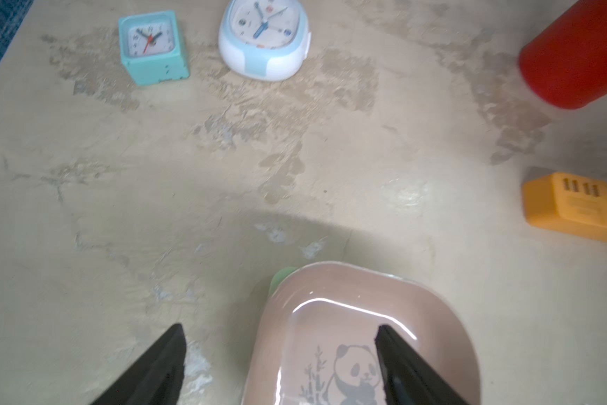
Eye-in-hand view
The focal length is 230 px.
Seen from the wrist camera, the pink panda tray located at <358, 309> is offset from the fingertips by 6.5 centimeters to the right.
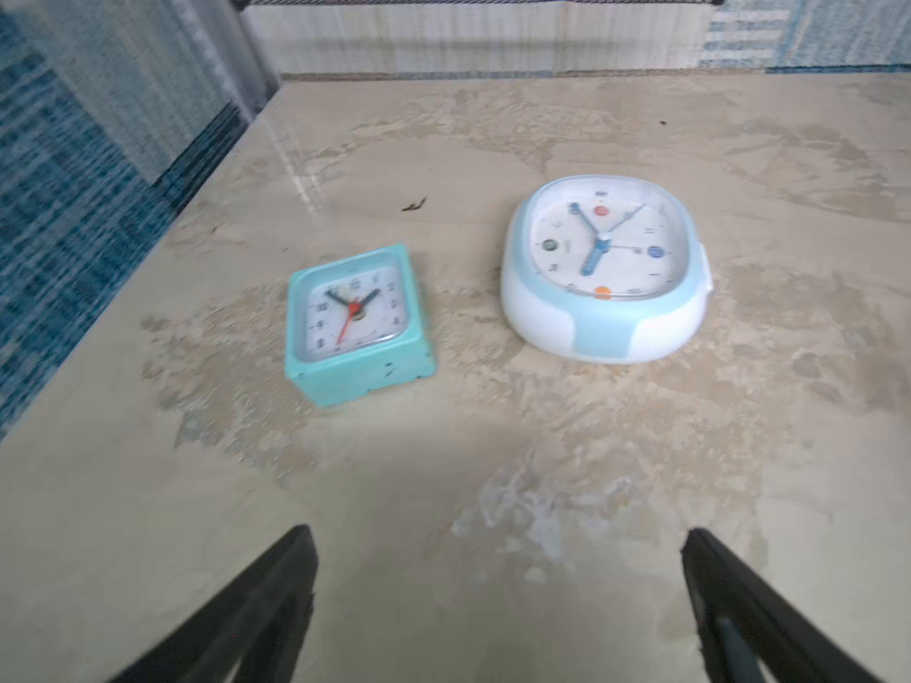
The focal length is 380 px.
Seen from the wrist camera, the small square clock located at <353, 319> is offset from the fingertips by 6.7 centimeters to the left.
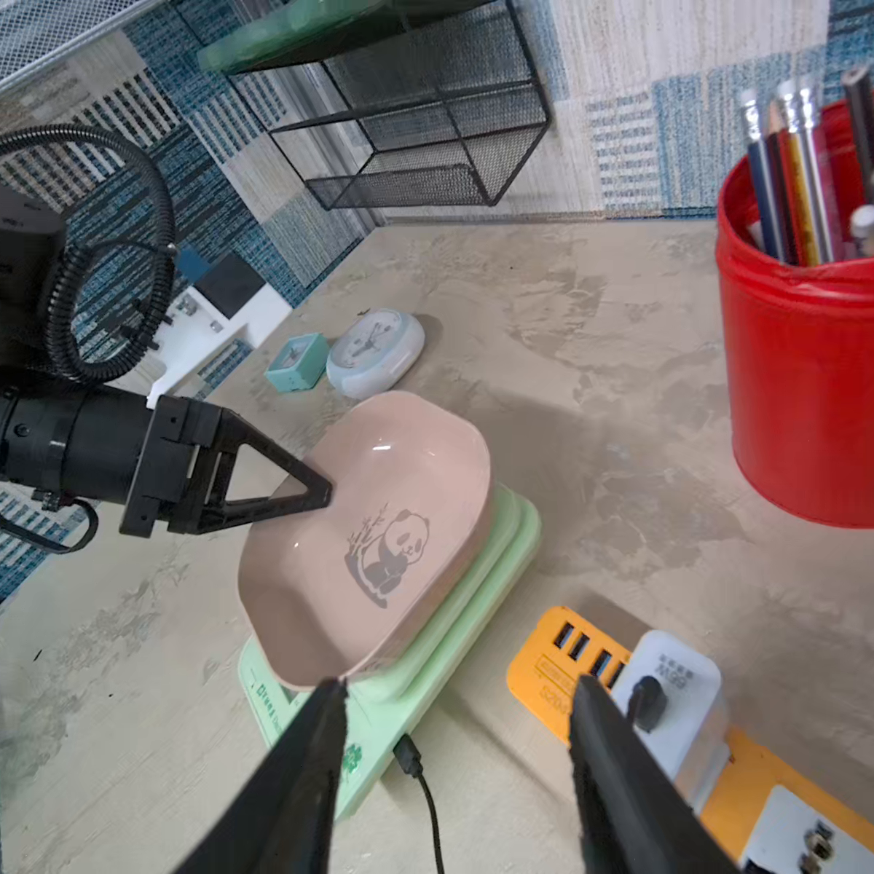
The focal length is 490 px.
Seen from the wrist camera, the white charger located at <675, 679> is offset from the fingertips by 7.6 centimeters to the right.
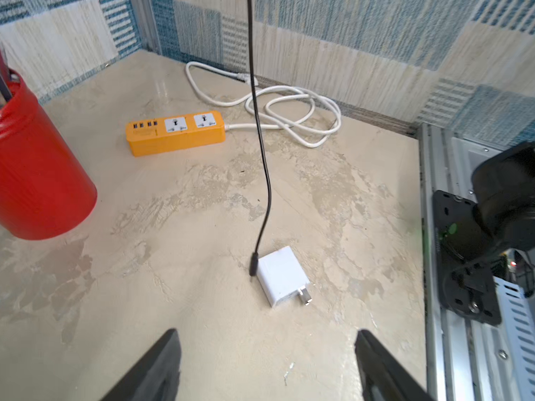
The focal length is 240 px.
Seen from the wrist camera, the orange power strip located at <178, 132> is offset from the fingertips by 15.7 centimeters to the left.
